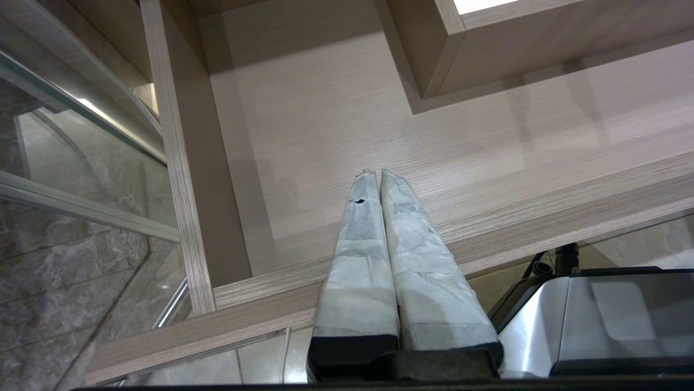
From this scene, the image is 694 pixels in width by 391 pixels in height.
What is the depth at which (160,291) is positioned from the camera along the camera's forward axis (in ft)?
2.00

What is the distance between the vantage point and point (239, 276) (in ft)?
1.13

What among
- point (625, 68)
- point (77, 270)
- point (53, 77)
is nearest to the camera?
point (53, 77)

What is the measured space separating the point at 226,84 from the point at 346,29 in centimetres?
17.1

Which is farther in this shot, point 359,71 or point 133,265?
point 133,265

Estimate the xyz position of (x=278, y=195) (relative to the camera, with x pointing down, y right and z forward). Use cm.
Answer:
(-0.8, -7.9, 40.9)

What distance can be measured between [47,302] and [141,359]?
611mm

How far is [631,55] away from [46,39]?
2.171ft

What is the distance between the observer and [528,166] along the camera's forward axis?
41.5cm

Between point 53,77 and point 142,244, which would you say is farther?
point 142,244

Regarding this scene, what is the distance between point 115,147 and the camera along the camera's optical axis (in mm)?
443

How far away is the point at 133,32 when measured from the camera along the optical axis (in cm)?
41.7

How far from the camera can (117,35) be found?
41.6cm

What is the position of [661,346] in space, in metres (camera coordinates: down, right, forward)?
(0.156, 0.345, 0.380)

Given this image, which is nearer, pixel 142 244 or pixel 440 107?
pixel 440 107

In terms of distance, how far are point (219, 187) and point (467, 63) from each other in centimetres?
29.7

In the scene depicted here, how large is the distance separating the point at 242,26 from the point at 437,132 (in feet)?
0.95

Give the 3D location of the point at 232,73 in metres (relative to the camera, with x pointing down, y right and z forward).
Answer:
(-0.164, -0.144, 0.443)

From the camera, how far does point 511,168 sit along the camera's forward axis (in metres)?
0.41

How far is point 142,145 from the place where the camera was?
0.50 metres

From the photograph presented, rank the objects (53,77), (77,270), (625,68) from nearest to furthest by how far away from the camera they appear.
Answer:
(53,77), (625,68), (77,270)

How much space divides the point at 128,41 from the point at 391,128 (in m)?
0.34

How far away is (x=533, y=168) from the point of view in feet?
1.36
